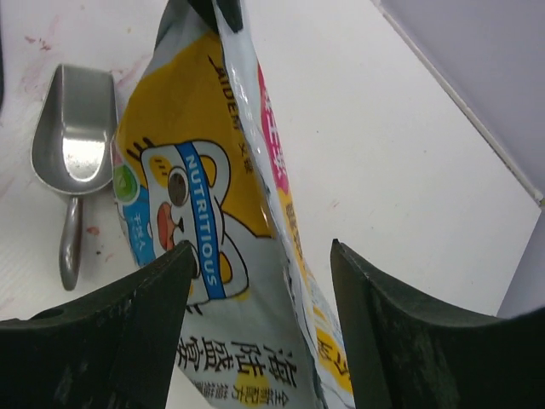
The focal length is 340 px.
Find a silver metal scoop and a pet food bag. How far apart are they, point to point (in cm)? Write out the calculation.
Silver metal scoop: pixel (77, 127), depth ≈ 36.6 cm
Pet food bag: pixel (201, 175), depth ≈ 19.6 cm
Gap across the image ≈ 18.8 cm
Depth gap = 36.6 - 19.6 = 17.0 cm
Straight-line distance = √(gap across the image² + depth gap²) = √(18.8² + 17.0²) = 25.3 cm
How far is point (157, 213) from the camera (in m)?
0.234
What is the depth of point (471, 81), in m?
0.596
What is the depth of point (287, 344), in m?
0.192
